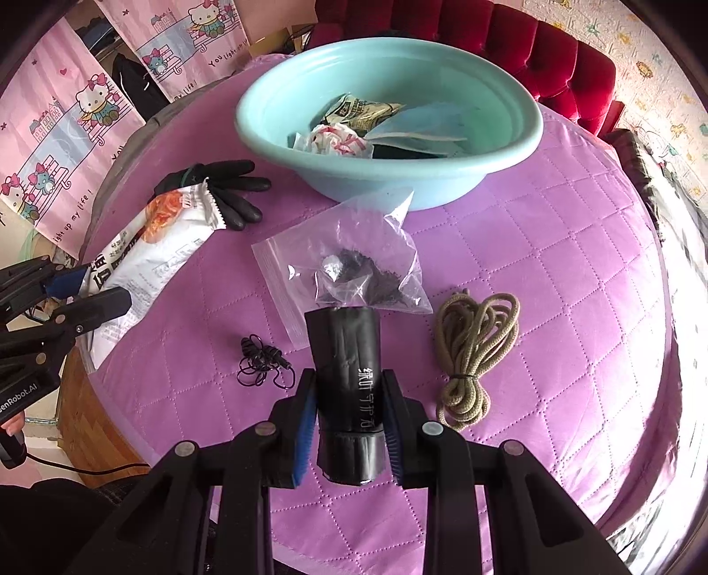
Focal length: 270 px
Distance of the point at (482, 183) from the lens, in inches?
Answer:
9.1
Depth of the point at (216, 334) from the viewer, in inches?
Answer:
8.7
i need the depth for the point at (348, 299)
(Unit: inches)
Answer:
7.7
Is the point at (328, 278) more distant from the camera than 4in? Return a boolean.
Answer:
true
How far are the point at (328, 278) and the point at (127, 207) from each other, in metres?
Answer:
0.363
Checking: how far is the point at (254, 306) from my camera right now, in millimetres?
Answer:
224
